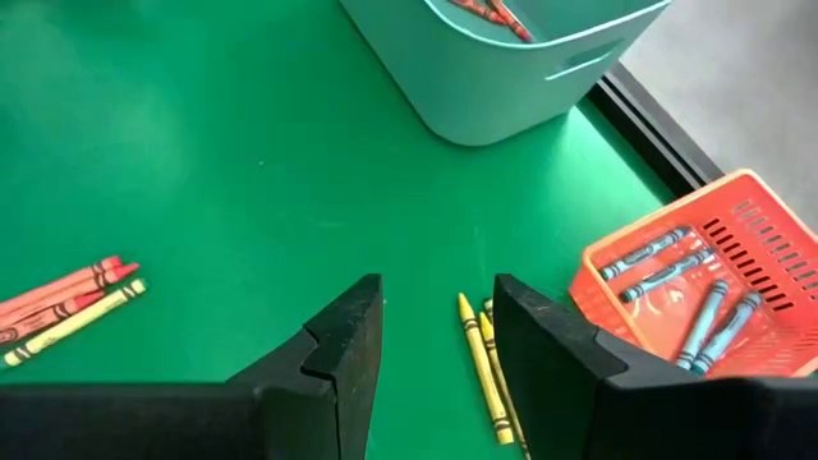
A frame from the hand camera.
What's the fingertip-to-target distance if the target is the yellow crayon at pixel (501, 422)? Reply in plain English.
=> The Euclidean distance from the gripper fingertips to the yellow crayon at pixel (501, 422) is 171 mm.
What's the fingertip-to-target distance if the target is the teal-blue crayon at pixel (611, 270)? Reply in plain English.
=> The Euclidean distance from the gripper fingertips to the teal-blue crayon at pixel (611, 270) is 225 mm.
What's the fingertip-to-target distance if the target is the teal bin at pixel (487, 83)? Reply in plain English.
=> The Euclidean distance from the gripper fingertips to the teal bin at pixel (487, 83) is 181 mm.
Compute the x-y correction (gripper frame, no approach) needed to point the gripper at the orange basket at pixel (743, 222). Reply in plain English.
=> The in-plane displacement from the gripper axis to the orange basket at pixel (743, 222) amounts to 226 mm right and 44 mm down.
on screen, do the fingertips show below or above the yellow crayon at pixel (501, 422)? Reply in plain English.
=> The fingertips appear above the yellow crayon at pixel (501, 422) in the picture.
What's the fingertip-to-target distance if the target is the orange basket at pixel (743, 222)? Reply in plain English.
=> The Euclidean distance from the gripper fingertips to the orange basket at pixel (743, 222) is 290 mm.
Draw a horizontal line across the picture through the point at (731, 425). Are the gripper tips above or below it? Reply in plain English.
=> The gripper tips appear above the point at (731, 425) in the picture.
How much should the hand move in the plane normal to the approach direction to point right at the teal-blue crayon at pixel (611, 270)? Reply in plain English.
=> The alignment correction needed for the teal-blue crayon at pixel (611, 270) in the gripper's own frame is 133 mm right and 75 mm down.
